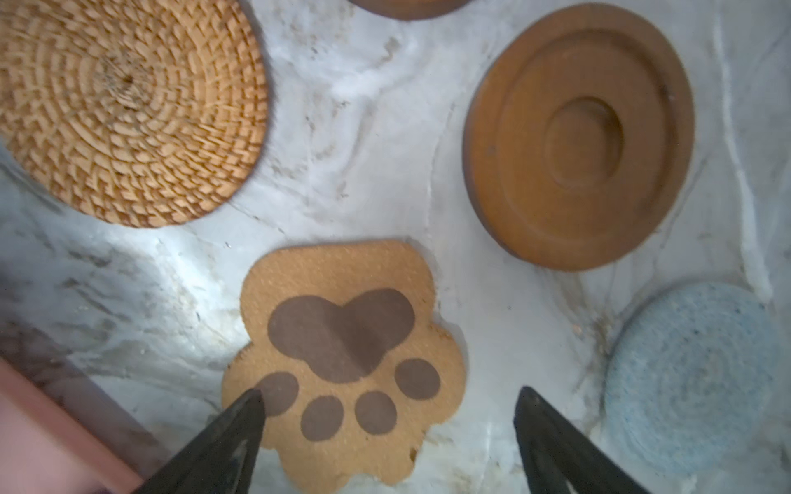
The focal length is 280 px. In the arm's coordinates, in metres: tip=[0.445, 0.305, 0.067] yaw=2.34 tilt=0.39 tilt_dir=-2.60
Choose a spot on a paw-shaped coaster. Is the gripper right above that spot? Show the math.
Paw-shaped coaster: pixel (355, 369)
Where the gripper would land: (383, 349)
Offset right in the image ≈ -0.013 m
Offset up in the image ≈ -0.009 m
Image right, in the arm's axes = (cos(yaw), sin(yaw)) = (cos(2.34), sin(2.34)) = (-0.696, 0.718)
Image up, in the arm's axes = (-sin(yaw), cos(yaw)) = (-0.718, -0.696)
Move = offset right × image right + offset up × image up = -0.013 × (-0.696, 0.718) + (-0.009) × (-0.718, -0.696) = (0.016, -0.003) m
Goal = tip + move = (0.445, 0.305) + (0.016, -0.003) = (0.461, 0.302) m
Length of the move = √(0.016² + (-0.003)²) = 0.016 m
Lined up (within 0.02 m)? 0.016 < 0.02, so yes
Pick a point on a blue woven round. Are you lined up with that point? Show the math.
Blue woven round: pixel (693, 362)
Where the gripper would land: (383, 349)
Offset right in the image ≈ 0.171 m
Offset up in the image ≈ -0.014 m
Image right, in the arm's axes = (cos(yaw), sin(yaw)) = (cos(2.34), sin(2.34)) = (-0.696, 0.718)
Image up, in the arm's axes = (-sin(yaw), cos(yaw)) = (-0.718, -0.696)
Move = offset right × image right + offset up × image up = 0.171 × (-0.696, 0.718) + (-0.014) × (-0.718, -0.696) = (-0.109, 0.133) m
Goal = tip + move = (0.445, 0.305) + (-0.109, 0.133) = (0.336, 0.438) m
Length of the move = √((-0.109)² + 0.133²) = 0.172 m
Lined up (within 0.02 m)? 0.172 ≥ 0.02, so no
